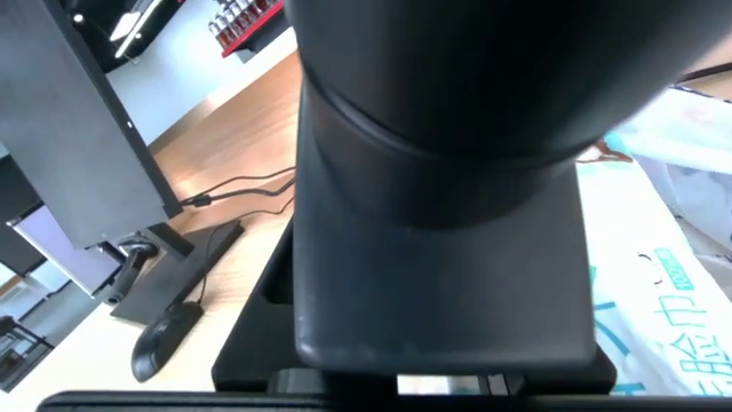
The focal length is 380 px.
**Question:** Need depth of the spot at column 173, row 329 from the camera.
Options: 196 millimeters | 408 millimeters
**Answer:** 408 millimeters

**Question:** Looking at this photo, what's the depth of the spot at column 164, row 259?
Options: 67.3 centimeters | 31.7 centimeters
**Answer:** 67.3 centimeters

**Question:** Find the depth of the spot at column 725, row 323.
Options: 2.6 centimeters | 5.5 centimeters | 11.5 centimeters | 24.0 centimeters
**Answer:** 11.5 centimeters

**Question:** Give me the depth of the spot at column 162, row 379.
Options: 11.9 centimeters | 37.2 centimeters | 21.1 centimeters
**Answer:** 37.2 centimeters

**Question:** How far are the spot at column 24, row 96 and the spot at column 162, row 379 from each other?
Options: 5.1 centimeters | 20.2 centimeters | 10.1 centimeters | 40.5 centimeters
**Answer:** 40.5 centimeters

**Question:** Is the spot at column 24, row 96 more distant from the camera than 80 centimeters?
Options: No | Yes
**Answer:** No

